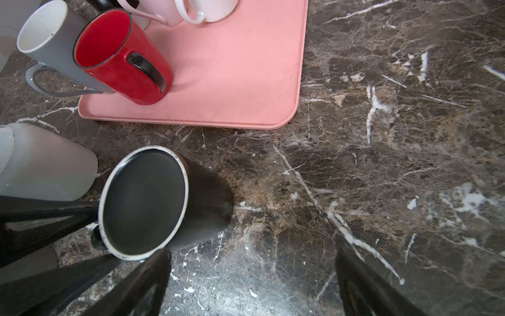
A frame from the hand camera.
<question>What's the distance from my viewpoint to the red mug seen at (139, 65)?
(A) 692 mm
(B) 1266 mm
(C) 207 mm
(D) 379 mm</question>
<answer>C</answer>
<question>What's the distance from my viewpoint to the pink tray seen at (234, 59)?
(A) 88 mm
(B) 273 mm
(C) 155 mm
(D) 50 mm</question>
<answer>B</answer>
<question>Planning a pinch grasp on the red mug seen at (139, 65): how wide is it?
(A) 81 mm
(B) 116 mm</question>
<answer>A</answer>
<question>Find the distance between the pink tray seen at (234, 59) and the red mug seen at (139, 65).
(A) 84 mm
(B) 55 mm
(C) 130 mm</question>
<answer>C</answer>
